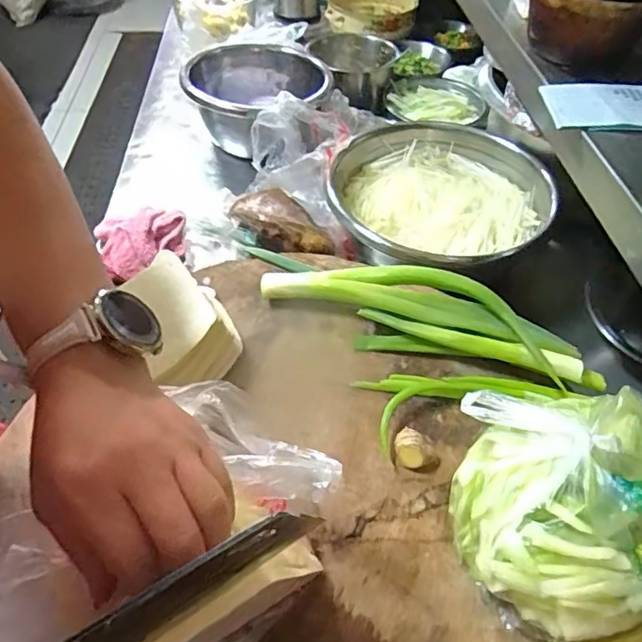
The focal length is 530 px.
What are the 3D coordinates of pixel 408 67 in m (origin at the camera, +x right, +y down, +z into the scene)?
(0.157, -0.456, 0.934)

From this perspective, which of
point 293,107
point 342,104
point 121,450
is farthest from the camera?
point 342,104

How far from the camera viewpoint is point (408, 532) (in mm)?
347

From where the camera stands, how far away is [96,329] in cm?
27.9

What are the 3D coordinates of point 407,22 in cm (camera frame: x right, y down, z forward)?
(16.9, -58.3, 101.2)

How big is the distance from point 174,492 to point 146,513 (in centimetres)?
1.3

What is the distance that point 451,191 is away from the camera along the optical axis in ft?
2.14

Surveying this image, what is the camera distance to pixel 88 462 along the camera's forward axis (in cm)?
24.1

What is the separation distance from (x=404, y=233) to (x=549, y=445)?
1.124 feet

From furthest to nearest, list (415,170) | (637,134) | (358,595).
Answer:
(415,170), (637,134), (358,595)

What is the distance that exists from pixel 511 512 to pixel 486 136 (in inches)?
20.65

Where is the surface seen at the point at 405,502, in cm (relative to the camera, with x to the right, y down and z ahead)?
(5.8, 12.3, 36.1)

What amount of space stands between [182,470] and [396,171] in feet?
1.72

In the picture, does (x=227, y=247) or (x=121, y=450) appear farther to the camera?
(x=227, y=247)

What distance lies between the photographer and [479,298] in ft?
1.40

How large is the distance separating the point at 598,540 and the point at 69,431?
0.27m

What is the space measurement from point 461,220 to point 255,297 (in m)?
0.26

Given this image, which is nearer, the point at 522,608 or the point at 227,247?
the point at 522,608

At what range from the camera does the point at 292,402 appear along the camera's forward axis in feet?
1.34

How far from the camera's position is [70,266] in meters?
0.30

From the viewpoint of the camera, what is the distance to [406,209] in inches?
24.20

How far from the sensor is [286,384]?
16.55 inches

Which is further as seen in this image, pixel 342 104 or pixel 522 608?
pixel 342 104
